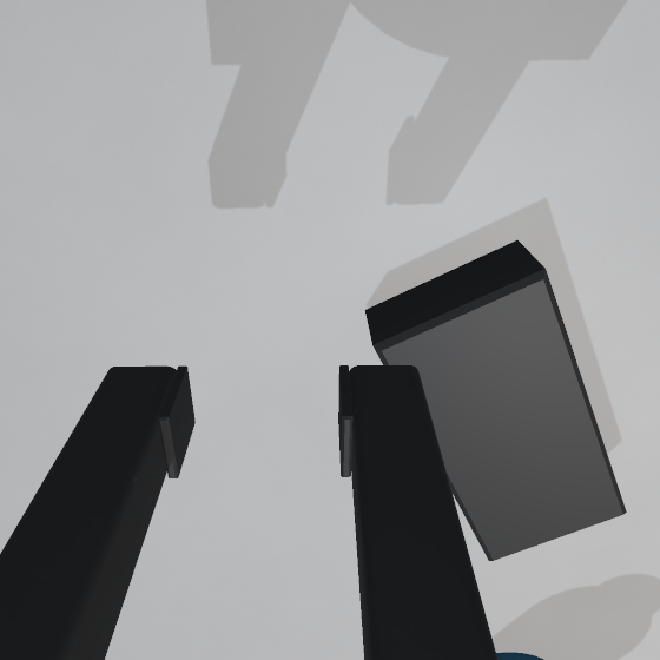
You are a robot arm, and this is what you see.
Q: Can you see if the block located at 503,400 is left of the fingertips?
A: no
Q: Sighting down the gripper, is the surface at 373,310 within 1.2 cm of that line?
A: no
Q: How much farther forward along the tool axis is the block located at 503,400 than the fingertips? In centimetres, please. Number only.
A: 2.9
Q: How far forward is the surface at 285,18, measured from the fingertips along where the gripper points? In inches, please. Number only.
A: 2.0
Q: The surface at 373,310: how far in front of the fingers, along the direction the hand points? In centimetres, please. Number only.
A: 4.6
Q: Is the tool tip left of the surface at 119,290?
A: no
